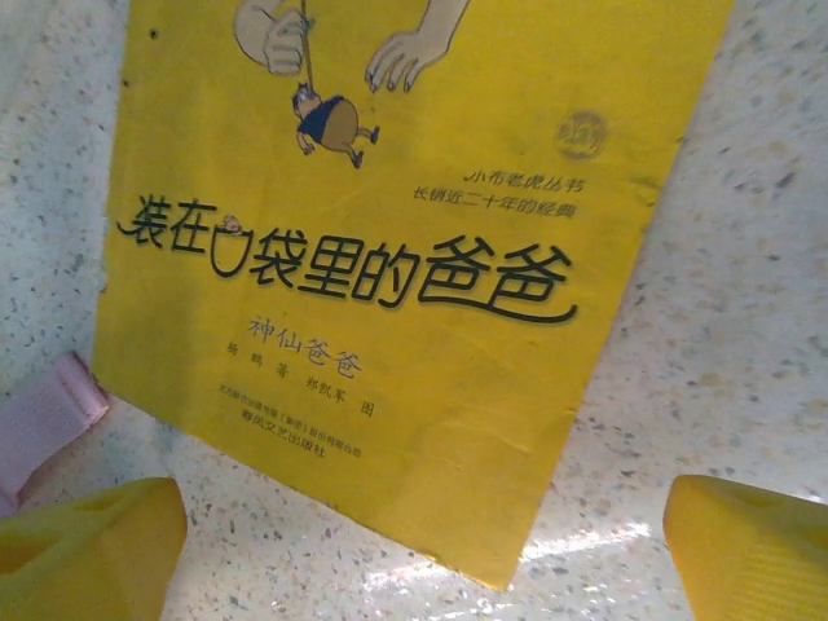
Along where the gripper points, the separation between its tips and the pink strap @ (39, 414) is 3 inches.
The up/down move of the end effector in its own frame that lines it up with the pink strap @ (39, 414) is 2 inches down.
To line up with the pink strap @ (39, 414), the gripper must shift left.
